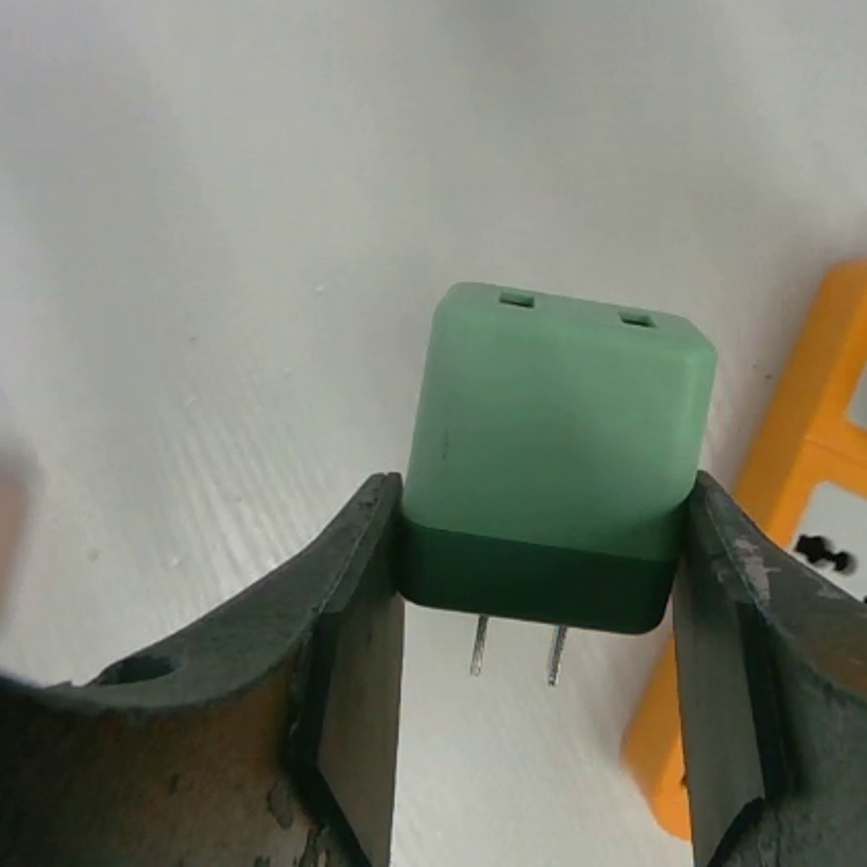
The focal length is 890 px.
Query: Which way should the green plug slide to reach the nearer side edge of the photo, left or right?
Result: Right.
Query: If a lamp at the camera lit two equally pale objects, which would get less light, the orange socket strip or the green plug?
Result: The orange socket strip.
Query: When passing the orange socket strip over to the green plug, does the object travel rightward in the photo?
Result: No.
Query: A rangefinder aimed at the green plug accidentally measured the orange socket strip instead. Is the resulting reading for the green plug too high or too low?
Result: Too high.
